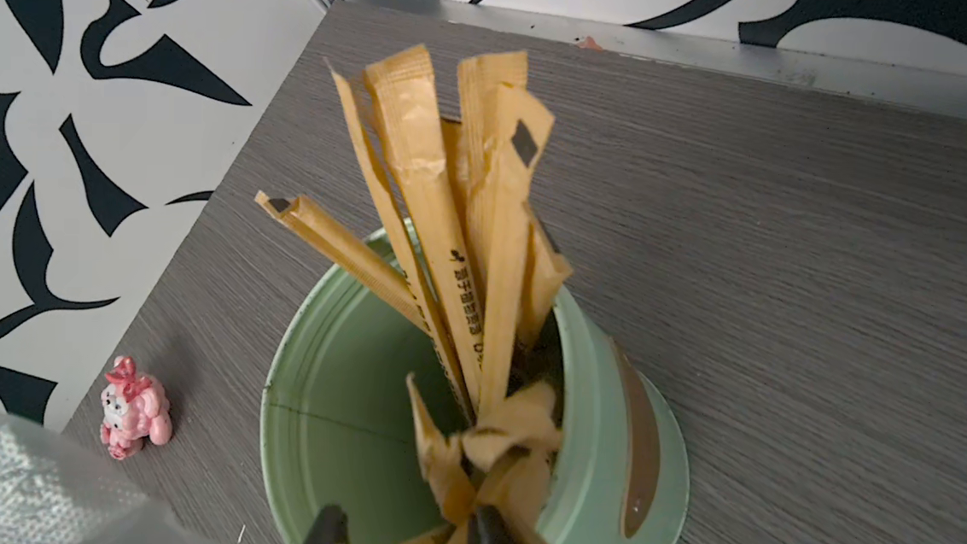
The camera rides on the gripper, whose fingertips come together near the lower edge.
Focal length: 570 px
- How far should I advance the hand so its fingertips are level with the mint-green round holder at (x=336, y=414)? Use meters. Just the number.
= 0.093
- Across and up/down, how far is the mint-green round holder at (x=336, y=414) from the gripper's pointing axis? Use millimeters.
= 31 left and 71 down
